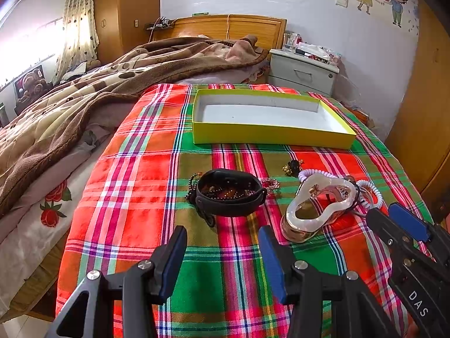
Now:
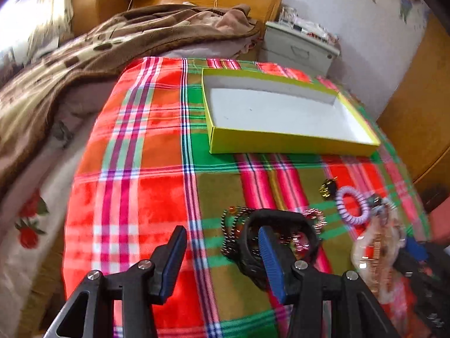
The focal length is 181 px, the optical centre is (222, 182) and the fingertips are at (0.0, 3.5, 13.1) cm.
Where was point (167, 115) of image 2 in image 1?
[169, 122]
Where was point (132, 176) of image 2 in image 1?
[137, 155]
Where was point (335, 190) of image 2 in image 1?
[299, 169]
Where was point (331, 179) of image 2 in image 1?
[295, 160]
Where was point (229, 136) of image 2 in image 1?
[206, 129]
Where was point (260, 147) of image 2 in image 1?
[232, 138]
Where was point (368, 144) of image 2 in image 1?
[340, 133]
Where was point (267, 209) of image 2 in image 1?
[222, 169]
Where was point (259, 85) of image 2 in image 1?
[246, 100]
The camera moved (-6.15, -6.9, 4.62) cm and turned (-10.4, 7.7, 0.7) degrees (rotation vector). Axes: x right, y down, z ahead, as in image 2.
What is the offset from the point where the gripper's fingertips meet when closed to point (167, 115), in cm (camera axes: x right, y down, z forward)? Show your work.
Same point in image 1: (169, 122)
Lens distortion: small
Without the rotation = (169, 122) rotated by (10.4, -7.7, -0.7) degrees = (134, 79)
Shift in y = 79 − 115 = -36 px
Pixels from centre = 79 − 182 = -103 px
Depth = (focal length × move down − pixels from centre × move ahead) / shift = (181 × (-6.9) − (-103) × 4.62) / (-36) = (-1248.9 − (-475.86)) / (-36) = -773.04 / (-36) = 21.5 cm
Right of the camera ≈ -7.0 cm
Down from the camera ≈ -8.7 cm
From the fingertips = (right, down, depth) − fingertips = (-7.0, -8.7, 21.5) − (0.0, 3.5, 13.1) = (-7.0, -12.2, 8.4) cm
Would closing now pinch that exact spot? no
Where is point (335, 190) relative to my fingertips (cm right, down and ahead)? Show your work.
Same point in image 1: (299, 169)
Lens distortion: too large to triangulate
Depth by eye ≈ 17.5 cm
Right of the camera ≈ 12.8 cm
Down from the camera ≈ 0.9 cm
From the fingertips = (right, down, depth) − fingertips = (12.8, 0.9, 17.5) − (0.0, 3.5, 13.1) = (12.8, -2.6, 4.4) cm
Would closing now pinch that exact spot? no
